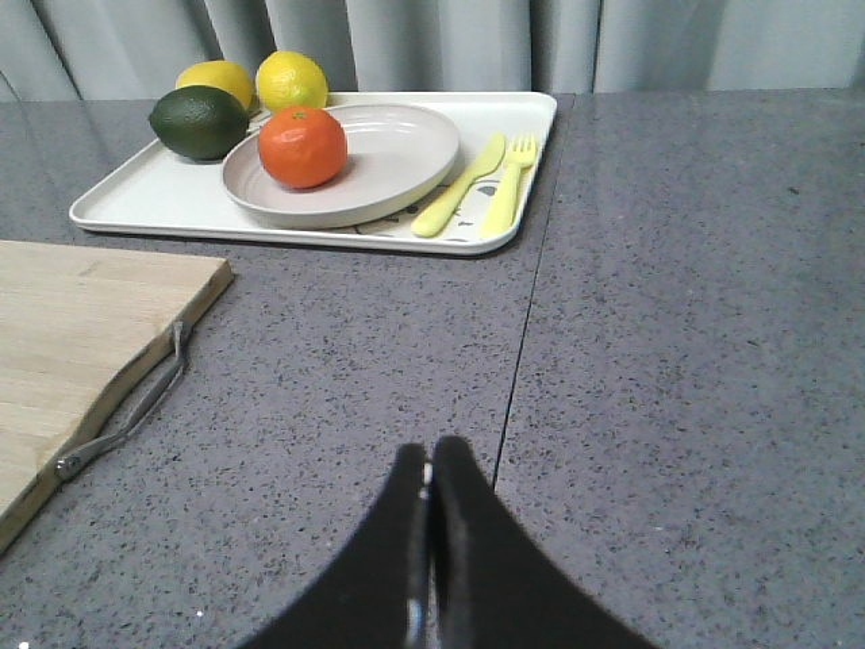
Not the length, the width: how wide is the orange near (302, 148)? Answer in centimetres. 6.9 centimetres
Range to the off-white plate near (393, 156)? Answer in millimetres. 586 millimetres
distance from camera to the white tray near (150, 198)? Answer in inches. 22.9 inches
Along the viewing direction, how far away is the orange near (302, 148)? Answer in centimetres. 52.3 centimetres
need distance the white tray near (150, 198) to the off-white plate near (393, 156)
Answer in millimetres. 214 millimetres
